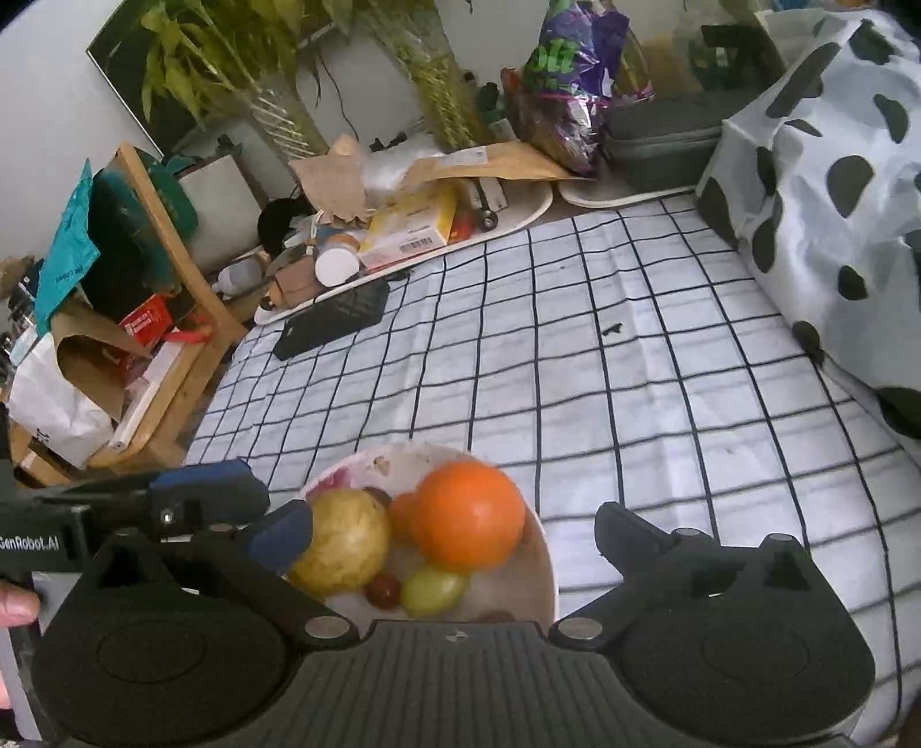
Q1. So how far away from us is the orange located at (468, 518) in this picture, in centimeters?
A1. 18.5

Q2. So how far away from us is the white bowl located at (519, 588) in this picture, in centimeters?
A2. 18.8

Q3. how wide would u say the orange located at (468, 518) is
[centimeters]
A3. 5.2

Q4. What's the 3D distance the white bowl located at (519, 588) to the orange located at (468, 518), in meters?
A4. 0.044

